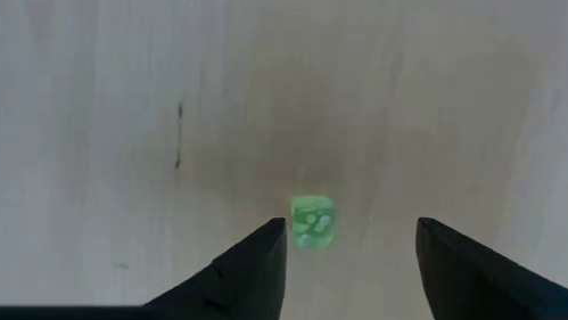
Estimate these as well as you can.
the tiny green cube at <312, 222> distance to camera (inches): 5
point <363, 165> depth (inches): 5
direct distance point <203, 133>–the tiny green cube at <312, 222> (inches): 2
